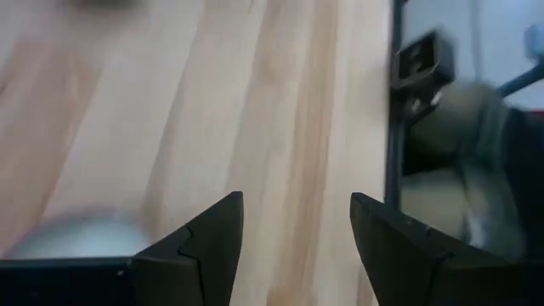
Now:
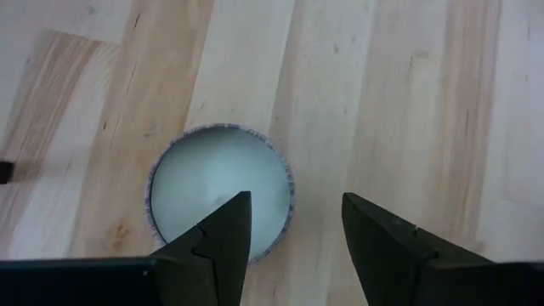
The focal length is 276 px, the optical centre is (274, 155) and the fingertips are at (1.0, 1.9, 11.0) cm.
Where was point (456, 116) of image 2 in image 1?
[299, 195]
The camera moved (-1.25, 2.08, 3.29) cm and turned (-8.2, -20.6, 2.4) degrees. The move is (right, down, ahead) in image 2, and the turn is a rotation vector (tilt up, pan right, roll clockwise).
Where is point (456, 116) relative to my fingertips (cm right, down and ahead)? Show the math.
In image 1: (299, 195)
Lens distortion: small
Corrected for the turn = (299, 195) rotated by (8.2, 20.6, -2.4) degrees = (408, 153)
Disparity in x = 408 - 456 = -48 px
Pixels from centre = 408 - 274 = 134 px
Depth = (focal length * move right - pixels from centre * move ahead) / disparity = (276 * (-1.25) - 134 * 3.29) / (-48) = (-345 - 440.86) / (-48) = -785.86 / (-48) = 16.4 cm
Right of the camera = (x - centre x) * depth / focal length = (456 - 274) * 16.4 / 276 = 10.8 cm
Down from the camera = (y - centre y) * depth / focal length = (116 - 155) * 16.4 / 276 = -2.3 cm
From the fingertips = (right, down, depth) - fingertips = (10.8, -2.3, 16.4) - (1.0, 1.9, 11.0) = (9.8, -4.2, 5.4) cm
Between the fingers? no
